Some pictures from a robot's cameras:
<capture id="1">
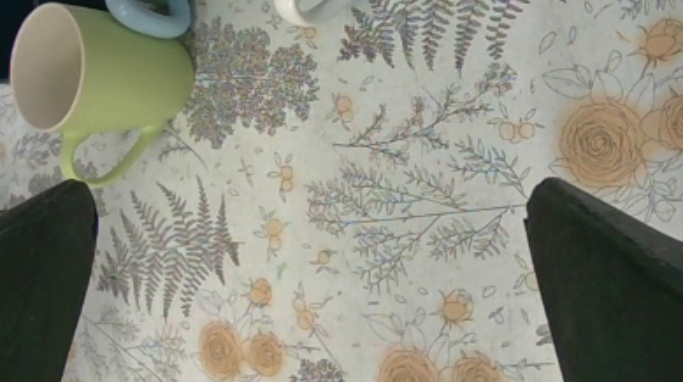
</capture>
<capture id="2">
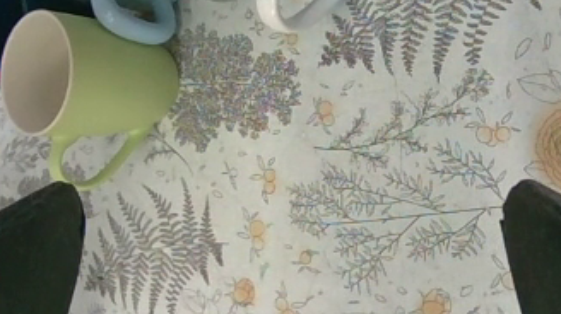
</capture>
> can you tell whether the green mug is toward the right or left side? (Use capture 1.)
left
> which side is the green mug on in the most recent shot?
left
